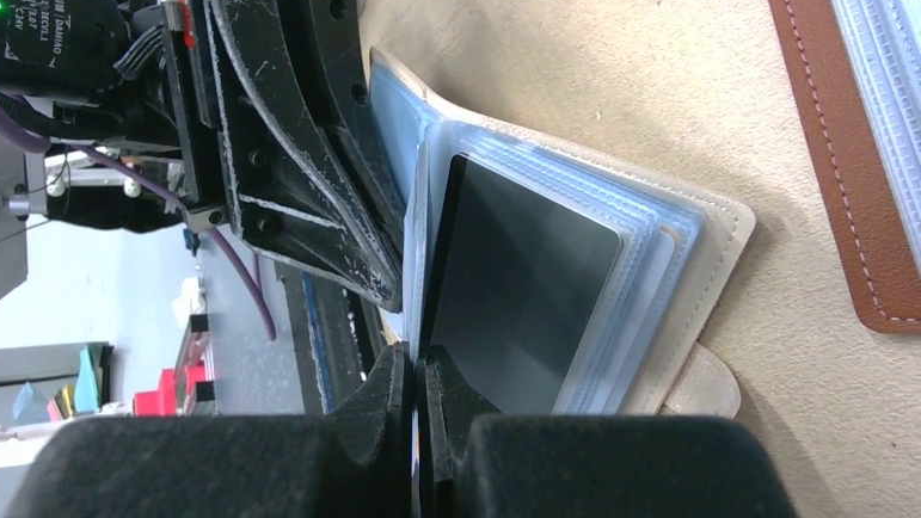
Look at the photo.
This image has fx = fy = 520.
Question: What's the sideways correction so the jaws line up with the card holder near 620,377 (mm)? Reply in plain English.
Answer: I'd say 60 mm right.

